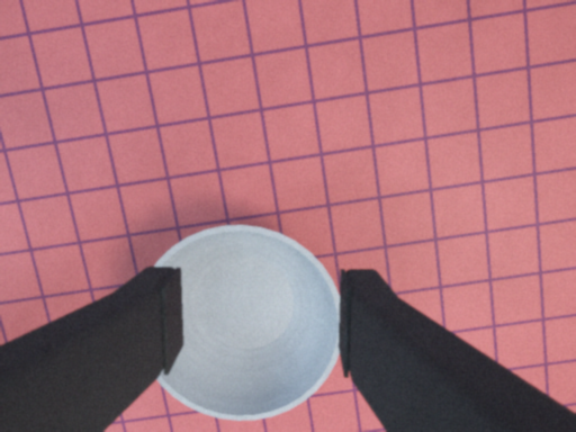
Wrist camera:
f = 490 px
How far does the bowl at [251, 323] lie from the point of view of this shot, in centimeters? 29.5 centimeters
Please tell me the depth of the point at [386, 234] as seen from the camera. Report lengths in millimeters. 288 millimeters
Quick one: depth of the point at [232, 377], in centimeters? 28.8 centimeters
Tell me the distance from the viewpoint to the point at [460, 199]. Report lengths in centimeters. 28.3 centimeters
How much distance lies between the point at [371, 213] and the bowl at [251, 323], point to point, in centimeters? 9.7 centimeters
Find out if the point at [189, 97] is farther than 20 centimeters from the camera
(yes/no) yes
